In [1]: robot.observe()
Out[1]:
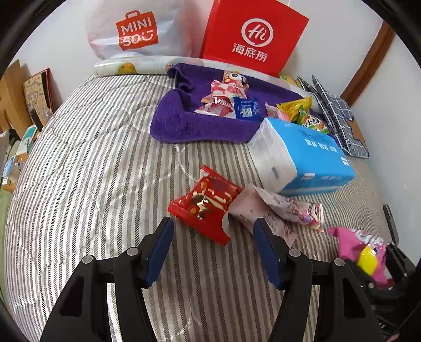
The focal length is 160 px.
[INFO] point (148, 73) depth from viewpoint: 28.2 cm
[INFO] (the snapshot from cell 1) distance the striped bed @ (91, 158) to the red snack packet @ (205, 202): 14.4 cm
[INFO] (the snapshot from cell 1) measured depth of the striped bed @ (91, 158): 14.9 cm
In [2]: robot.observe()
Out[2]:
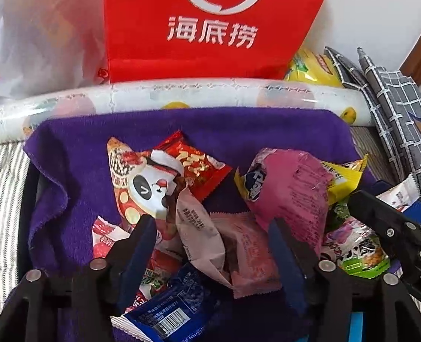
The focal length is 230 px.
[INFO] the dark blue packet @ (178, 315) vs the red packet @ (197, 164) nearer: the dark blue packet
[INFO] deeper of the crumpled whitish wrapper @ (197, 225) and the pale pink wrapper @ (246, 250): the pale pink wrapper
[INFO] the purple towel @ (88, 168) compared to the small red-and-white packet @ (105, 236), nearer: the small red-and-white packet
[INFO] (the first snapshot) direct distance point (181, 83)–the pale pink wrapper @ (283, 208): 23.8 cm
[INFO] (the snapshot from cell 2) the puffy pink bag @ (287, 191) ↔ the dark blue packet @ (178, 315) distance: 10.7 cm
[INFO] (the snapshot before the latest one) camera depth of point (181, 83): 23.2 cm
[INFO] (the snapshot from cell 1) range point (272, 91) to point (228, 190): 34.3 cm
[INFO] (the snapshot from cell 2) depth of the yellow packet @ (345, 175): 16.7 cm
